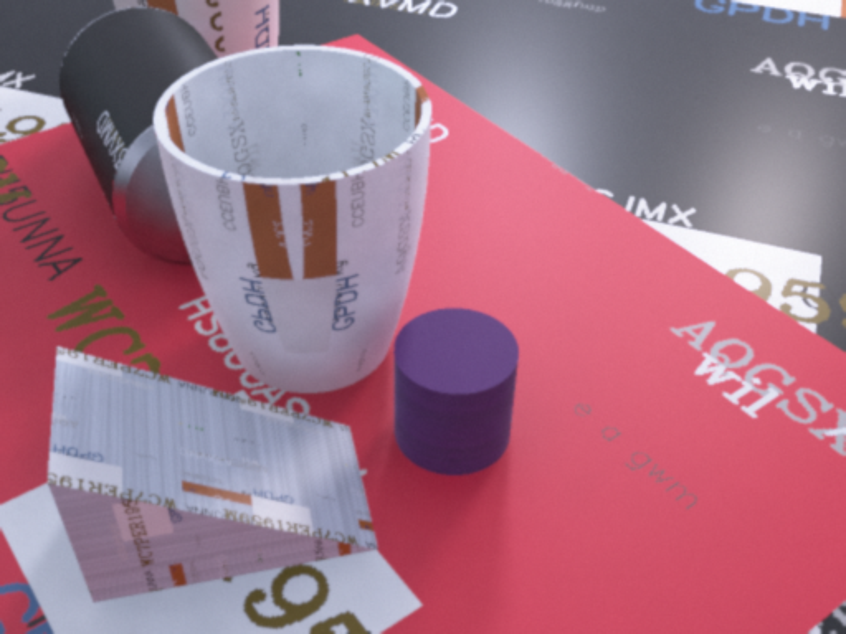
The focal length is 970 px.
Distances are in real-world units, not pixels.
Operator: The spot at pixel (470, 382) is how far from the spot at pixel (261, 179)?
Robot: 3.6 in
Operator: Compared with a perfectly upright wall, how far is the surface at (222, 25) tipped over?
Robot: 5 degrees
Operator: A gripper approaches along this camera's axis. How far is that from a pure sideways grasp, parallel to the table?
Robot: 41 degrees
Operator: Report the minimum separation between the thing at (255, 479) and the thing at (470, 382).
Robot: 0.6 in
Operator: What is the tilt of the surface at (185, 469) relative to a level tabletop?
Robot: 33 degrees
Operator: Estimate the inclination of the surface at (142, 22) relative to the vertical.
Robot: 84 degrees
